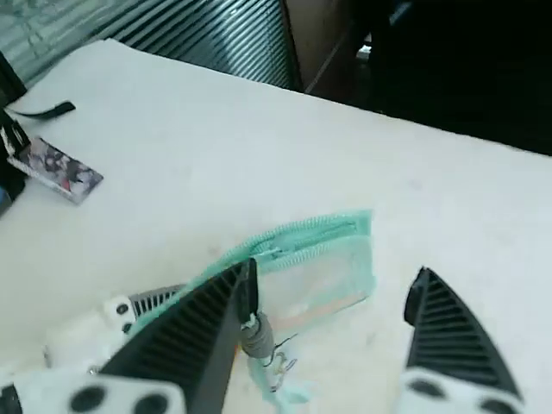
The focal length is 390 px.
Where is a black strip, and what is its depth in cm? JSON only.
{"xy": [62, 109], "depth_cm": 61.2}
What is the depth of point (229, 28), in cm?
108.5
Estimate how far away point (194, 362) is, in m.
0.09
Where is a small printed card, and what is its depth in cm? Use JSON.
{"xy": [56, 168], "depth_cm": 49.7}
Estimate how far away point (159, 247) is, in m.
0.45
